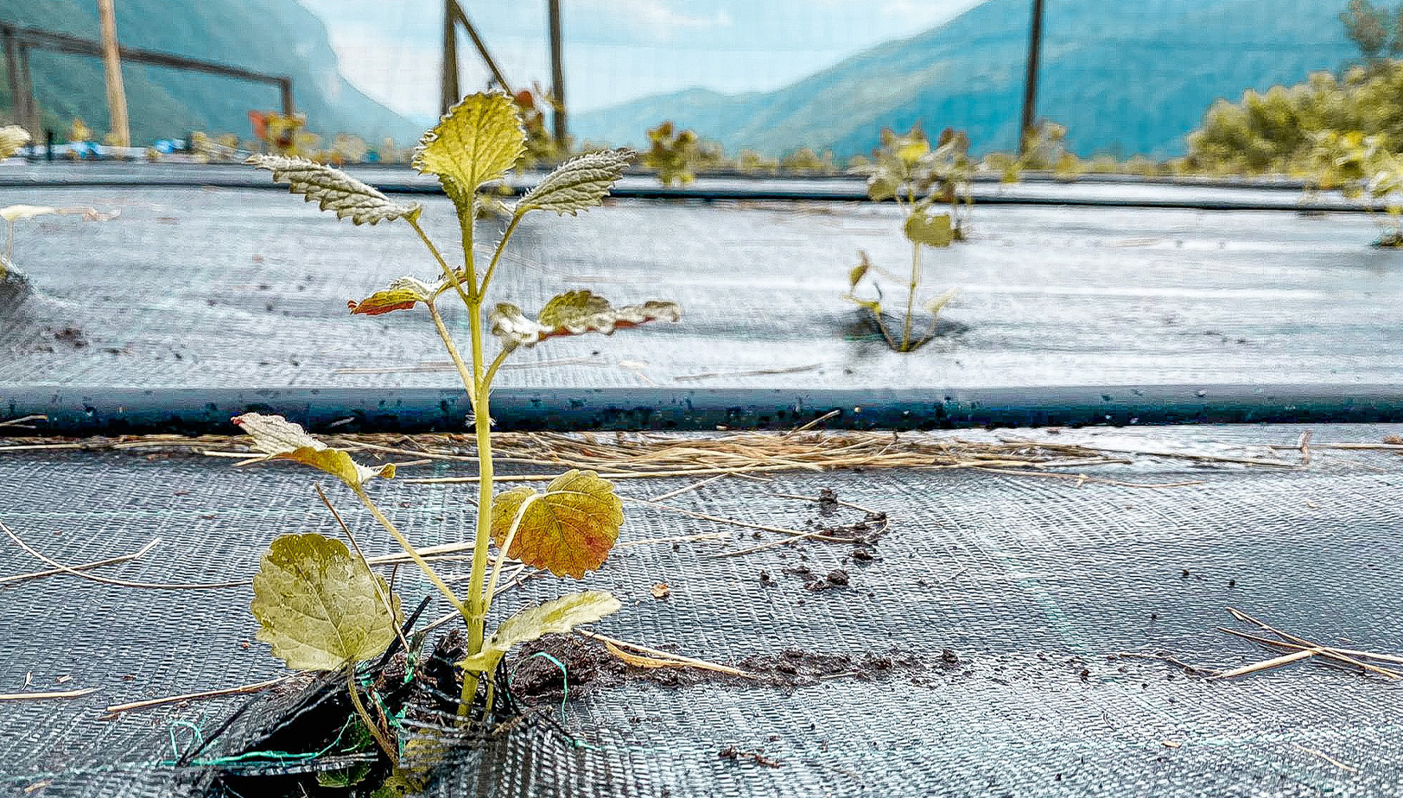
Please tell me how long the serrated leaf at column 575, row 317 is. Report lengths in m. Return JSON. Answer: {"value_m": 0.064}
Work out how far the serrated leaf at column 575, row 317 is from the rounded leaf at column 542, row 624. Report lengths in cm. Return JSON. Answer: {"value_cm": 10.5}
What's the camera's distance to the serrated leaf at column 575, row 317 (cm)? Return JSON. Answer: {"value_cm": 40.0}
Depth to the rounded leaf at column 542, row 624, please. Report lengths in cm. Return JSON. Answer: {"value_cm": 39.7}
